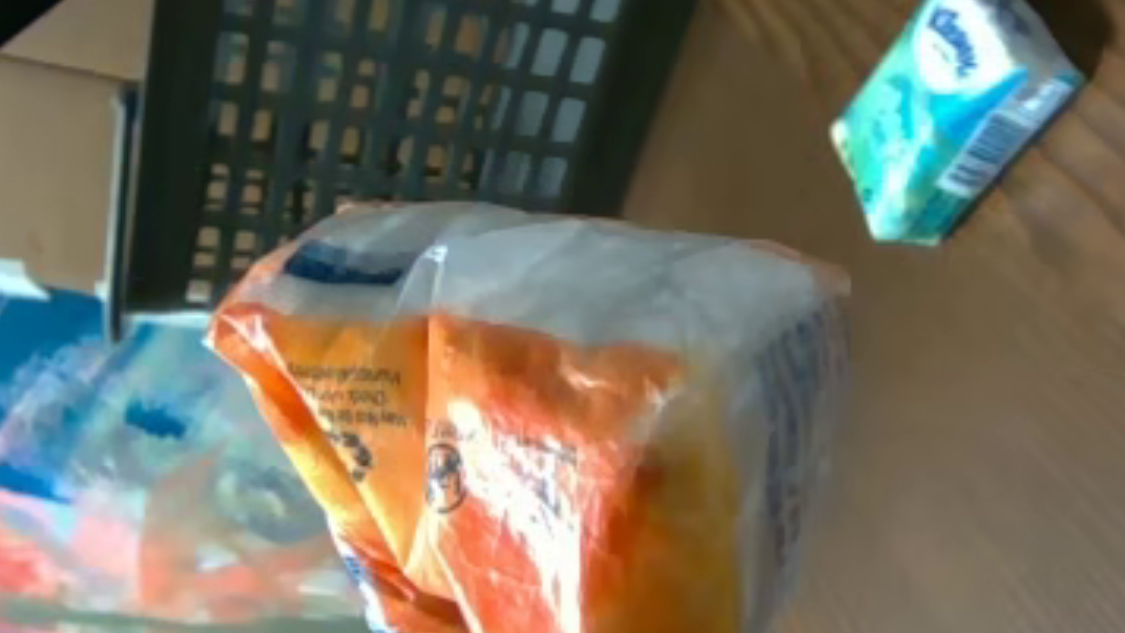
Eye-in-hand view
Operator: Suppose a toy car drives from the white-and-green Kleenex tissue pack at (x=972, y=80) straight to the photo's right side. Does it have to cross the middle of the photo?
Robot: No
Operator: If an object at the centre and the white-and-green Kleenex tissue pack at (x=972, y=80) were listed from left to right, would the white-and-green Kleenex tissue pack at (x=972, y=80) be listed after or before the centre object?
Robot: After
